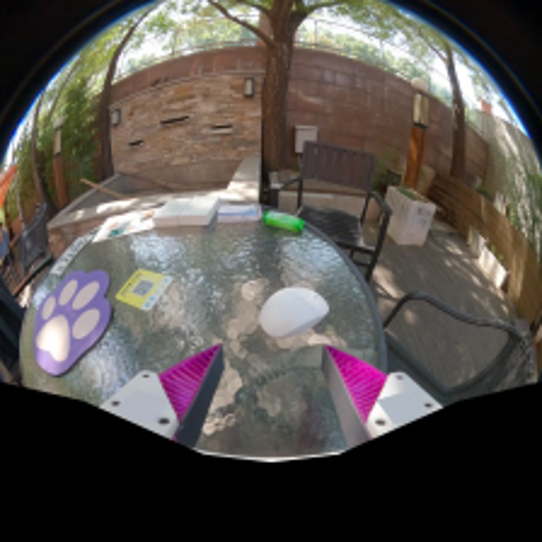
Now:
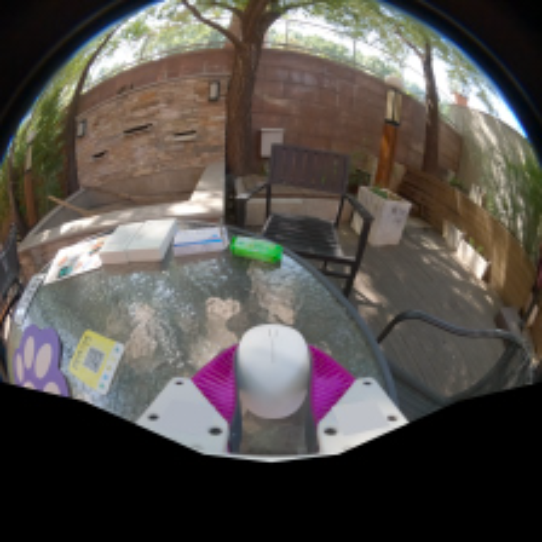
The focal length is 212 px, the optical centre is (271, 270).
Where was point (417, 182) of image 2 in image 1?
[445, 187]
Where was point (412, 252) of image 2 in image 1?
[435, 254]
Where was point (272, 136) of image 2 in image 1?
[306, 134]
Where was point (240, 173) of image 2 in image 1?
[276, 167]
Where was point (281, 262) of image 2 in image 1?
[303, 233]
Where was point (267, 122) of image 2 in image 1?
[301, 119]
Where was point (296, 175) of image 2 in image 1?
[326, 171]
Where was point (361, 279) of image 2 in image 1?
[383, 274]
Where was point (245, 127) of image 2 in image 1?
[280, 123]
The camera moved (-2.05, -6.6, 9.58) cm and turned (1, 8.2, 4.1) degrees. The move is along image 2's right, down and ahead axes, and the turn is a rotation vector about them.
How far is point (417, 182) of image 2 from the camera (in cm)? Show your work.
In image 1: (445, 187)
Lens distortion: too large to triangulate
Depth: about 295.5 cm
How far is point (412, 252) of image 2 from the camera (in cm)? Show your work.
In image 1: (435, 254)
Lens distortion: too large to triangulate
Depth: about 203.2 cm
